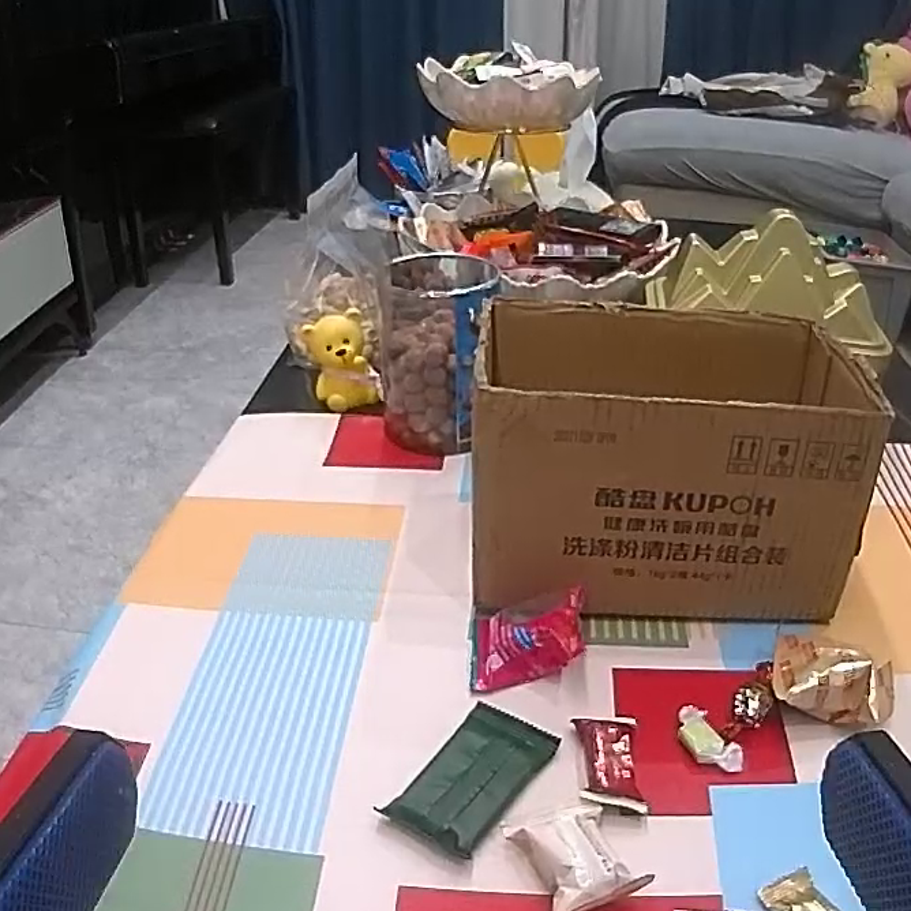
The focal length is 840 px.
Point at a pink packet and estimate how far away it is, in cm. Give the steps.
Location: (527, 637)
Edge pixels: (471, 657), (582, 628)
Size in pixels = √((582 − 471)² + (657 − 628)²) = 115 px
True size ≈ 6.5 cm
Depth = focal length × true size / size in pixels = 840 × 6.5 / 115 = 47.5 cm
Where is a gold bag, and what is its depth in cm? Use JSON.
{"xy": [831, 681], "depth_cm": 41.3}
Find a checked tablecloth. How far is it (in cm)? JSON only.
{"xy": [272, 610], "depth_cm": 51.9}
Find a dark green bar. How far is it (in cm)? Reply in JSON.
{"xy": [469, 776], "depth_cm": 40.0}
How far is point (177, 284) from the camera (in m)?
2.24
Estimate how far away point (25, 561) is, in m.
1.20
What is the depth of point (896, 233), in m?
1.87
